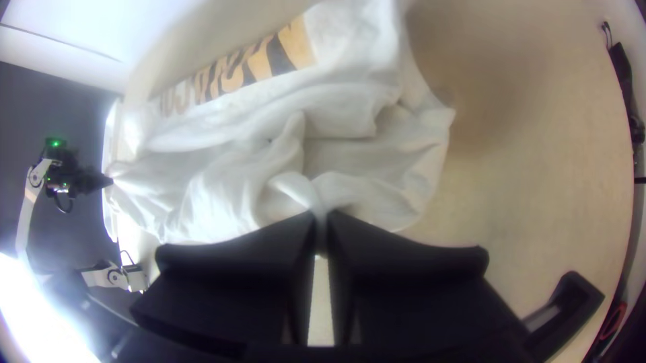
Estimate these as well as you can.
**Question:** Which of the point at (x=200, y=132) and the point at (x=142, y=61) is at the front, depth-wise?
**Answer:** the point at (x=200, y=132)

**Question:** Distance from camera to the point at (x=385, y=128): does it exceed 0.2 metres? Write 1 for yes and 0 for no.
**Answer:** 0

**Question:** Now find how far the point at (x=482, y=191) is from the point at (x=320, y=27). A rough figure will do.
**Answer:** roughly 0.20 metres

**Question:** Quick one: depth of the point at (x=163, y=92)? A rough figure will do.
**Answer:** roughly 0.40 metres

